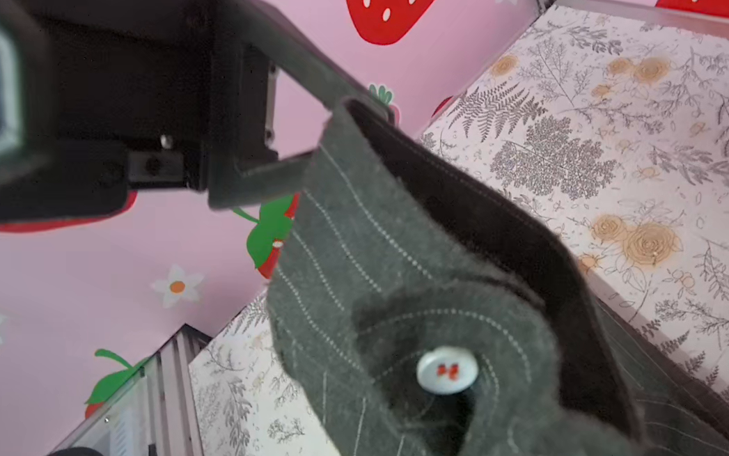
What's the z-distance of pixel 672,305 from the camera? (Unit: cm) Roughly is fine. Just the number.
33

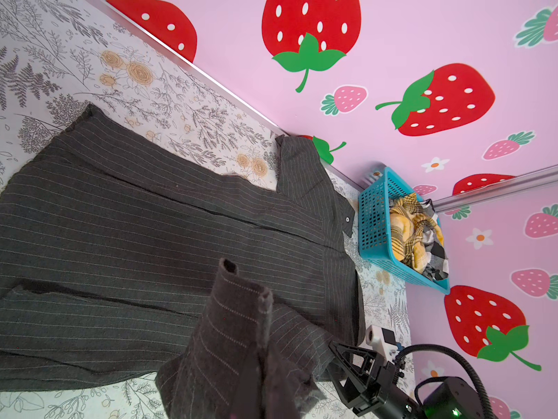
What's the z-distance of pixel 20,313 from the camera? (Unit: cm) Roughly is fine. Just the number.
22

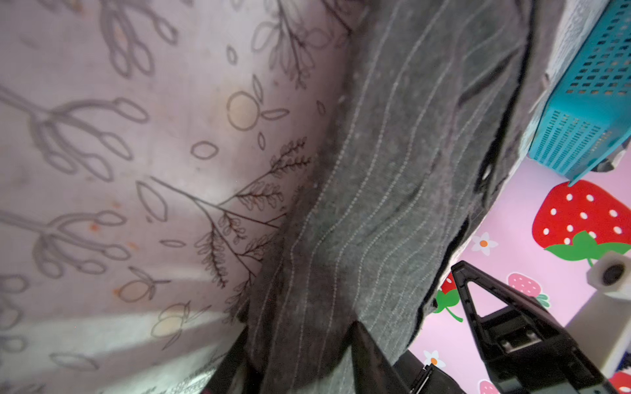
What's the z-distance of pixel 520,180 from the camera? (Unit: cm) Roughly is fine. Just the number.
60

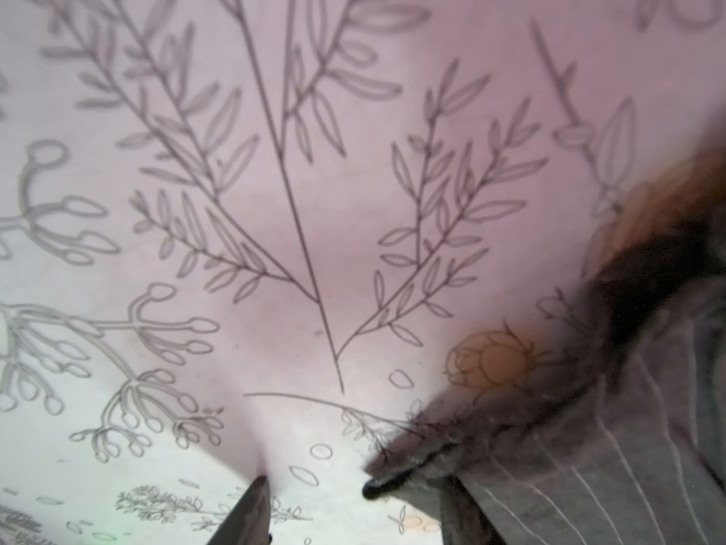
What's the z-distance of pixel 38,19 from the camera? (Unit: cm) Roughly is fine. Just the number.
4

